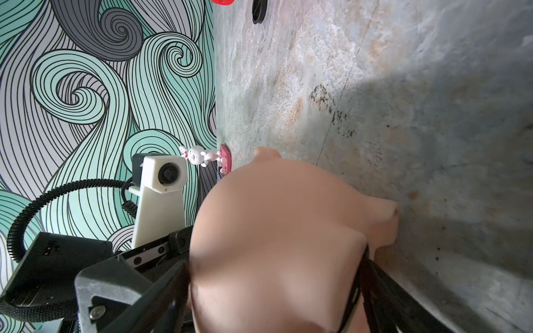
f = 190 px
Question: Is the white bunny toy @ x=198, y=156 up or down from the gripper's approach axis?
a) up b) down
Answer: b

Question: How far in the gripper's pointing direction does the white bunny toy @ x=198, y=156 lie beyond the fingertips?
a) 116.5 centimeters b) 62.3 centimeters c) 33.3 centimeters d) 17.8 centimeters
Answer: c

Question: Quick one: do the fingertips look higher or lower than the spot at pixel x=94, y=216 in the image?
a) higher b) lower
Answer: b

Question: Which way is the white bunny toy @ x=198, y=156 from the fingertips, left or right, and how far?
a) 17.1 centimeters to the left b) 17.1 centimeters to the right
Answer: a

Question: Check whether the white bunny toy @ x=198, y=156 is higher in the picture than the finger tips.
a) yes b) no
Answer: a

